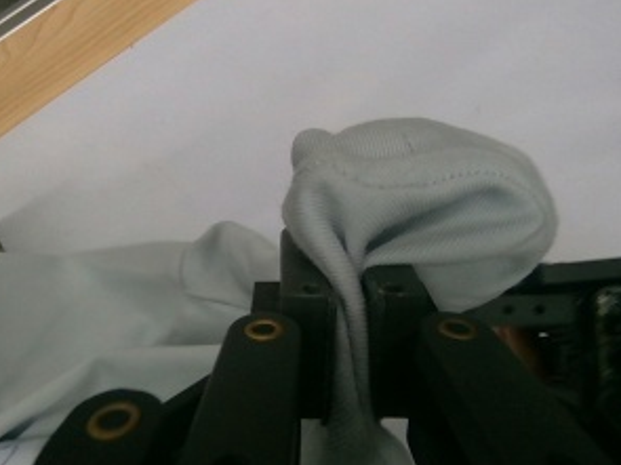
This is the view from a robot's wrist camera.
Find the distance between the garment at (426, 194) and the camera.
96 millimeters

